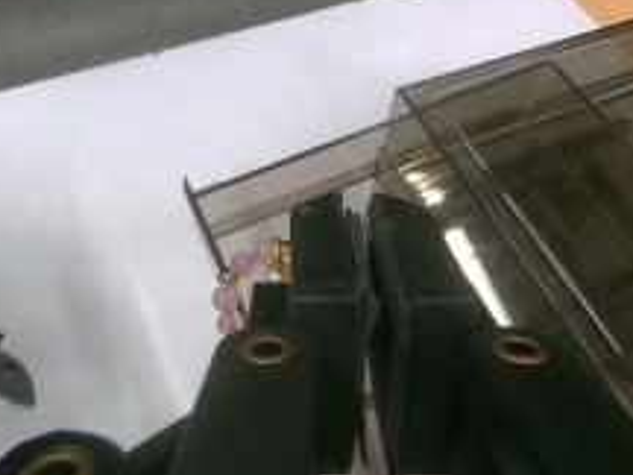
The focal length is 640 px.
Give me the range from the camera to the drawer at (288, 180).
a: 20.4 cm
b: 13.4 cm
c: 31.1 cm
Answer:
a: 20.4 cm
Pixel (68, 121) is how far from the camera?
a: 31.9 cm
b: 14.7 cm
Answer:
a: 31.9 cm
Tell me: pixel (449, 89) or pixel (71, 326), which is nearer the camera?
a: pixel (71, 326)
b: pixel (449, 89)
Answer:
b: pixel (449, 89)
